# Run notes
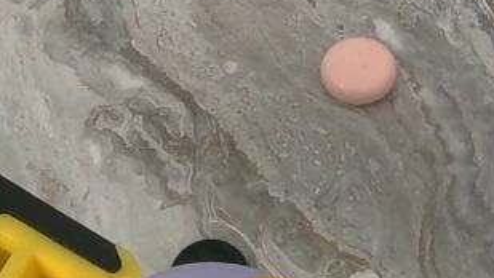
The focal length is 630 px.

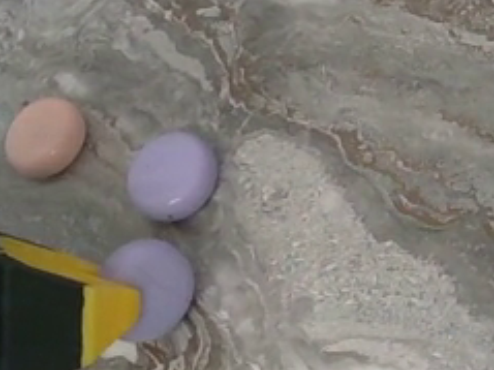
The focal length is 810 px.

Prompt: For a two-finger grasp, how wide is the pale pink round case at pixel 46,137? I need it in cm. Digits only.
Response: 5.0

